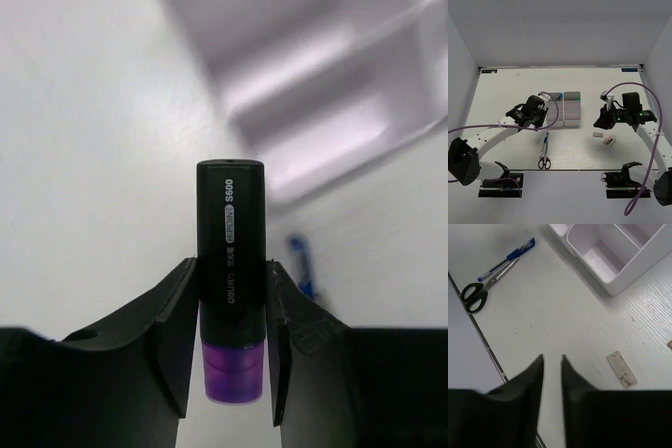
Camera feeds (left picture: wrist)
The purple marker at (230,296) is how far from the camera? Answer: From the look of it, the purple marker at (230,296) is 13.4 cm from the camera.
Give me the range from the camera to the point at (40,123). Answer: Looking through the camera, the point at (40,123) is about 25.9 cm away.
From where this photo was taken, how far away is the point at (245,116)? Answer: The point at (245,116) appears at a camera distance of 24.4 cm.
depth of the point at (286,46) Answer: The point at (286,46) has a depth from the camera of 23.3 cm.
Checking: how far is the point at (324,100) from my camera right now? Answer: The distance from the camera to the point at (324,100) comes out to 23.7 cm.
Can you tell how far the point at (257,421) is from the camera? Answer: Along the camera's viewing axis, the point at (257,421) is 28.1 cm out.
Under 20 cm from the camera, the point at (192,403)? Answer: no
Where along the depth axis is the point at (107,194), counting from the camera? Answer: Along the camera's viewing axis, the point at (107,194) is 26.3 cm out.
